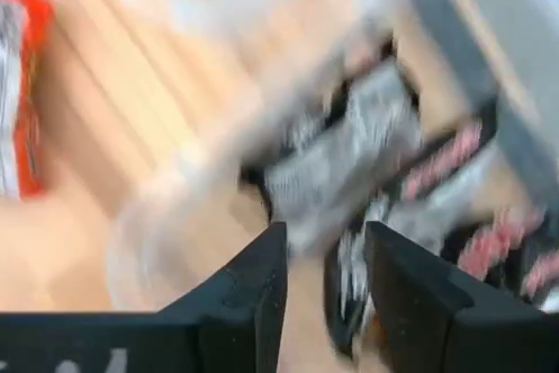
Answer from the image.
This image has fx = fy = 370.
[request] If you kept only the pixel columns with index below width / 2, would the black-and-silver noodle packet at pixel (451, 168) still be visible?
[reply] no
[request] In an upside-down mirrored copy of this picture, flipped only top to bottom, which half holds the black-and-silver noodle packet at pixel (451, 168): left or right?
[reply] right
